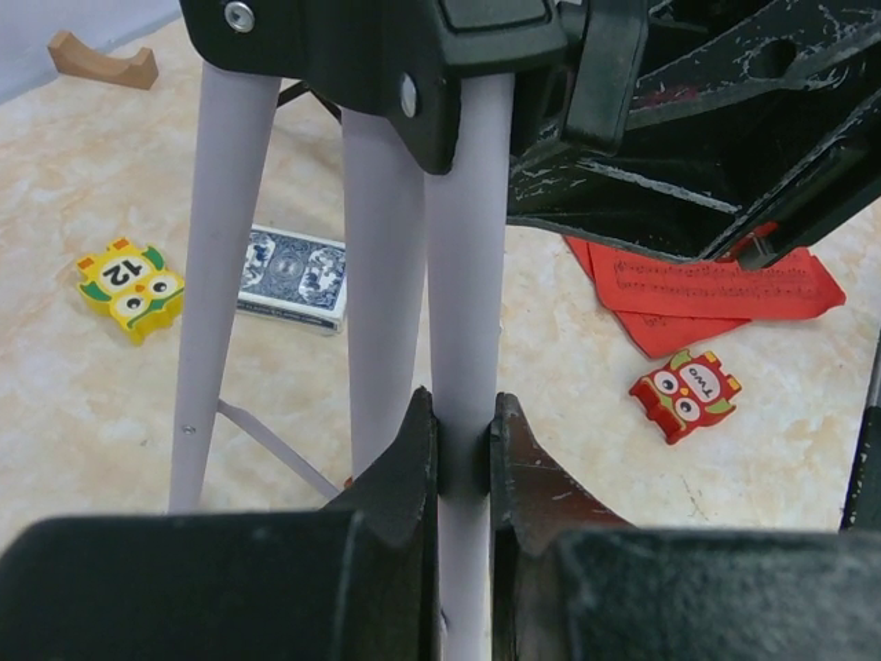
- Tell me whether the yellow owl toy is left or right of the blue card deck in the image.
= left
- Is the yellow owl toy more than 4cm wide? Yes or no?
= yes
